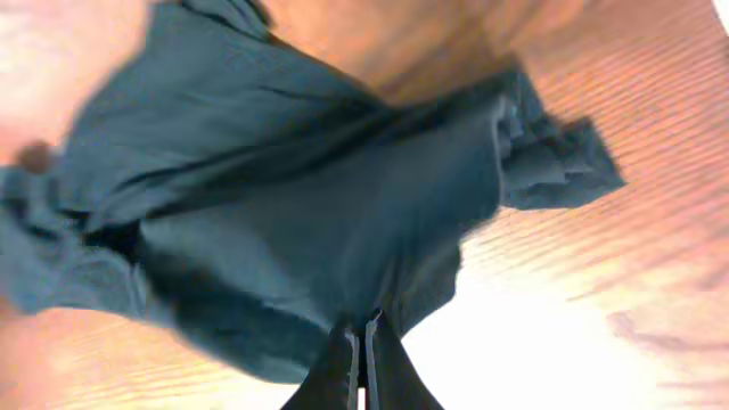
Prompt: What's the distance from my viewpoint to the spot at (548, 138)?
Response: Depth: 8.8 inches.

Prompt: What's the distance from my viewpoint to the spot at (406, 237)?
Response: Depth: 10.1 inches.

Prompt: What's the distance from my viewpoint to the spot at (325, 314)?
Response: Depth: 11.5 inches.

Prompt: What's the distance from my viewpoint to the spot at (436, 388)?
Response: Depth: 10.8 inches.

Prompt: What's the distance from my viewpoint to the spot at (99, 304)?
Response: Depth: 13.6 inches.

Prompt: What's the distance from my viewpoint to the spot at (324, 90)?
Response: Depth: 10.3 inches.

